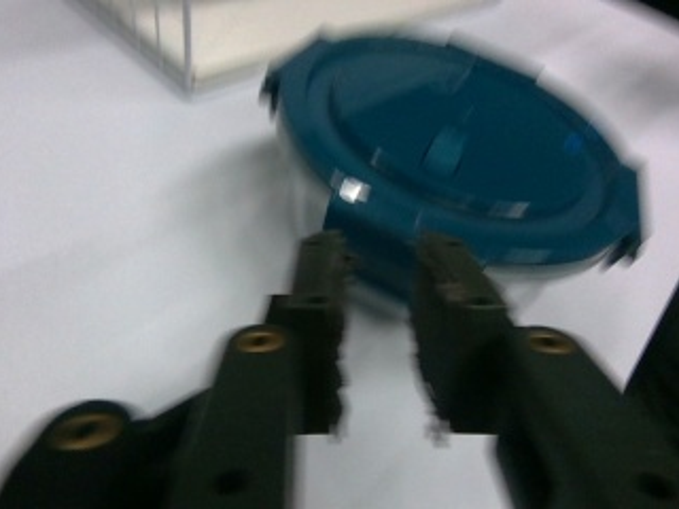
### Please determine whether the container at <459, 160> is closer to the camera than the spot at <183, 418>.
Nope.

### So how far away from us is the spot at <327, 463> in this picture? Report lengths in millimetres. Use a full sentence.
The spot at <327, 463> sits 146 millimetres from the camera.

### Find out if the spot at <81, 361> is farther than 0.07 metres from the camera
Yep.

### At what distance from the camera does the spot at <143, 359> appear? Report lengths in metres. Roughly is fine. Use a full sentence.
The spot at <143, 359> sits 0.15 metres from the camera.

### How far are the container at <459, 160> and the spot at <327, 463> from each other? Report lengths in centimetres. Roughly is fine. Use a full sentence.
The spot at <327, 463> lies at a distance from the container at <459, 160> of about 11 centimetres.

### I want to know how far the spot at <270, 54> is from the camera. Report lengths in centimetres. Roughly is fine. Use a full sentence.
Relative to the camera, the spot at <270, 54> sits at a depth of 29 centimetres.

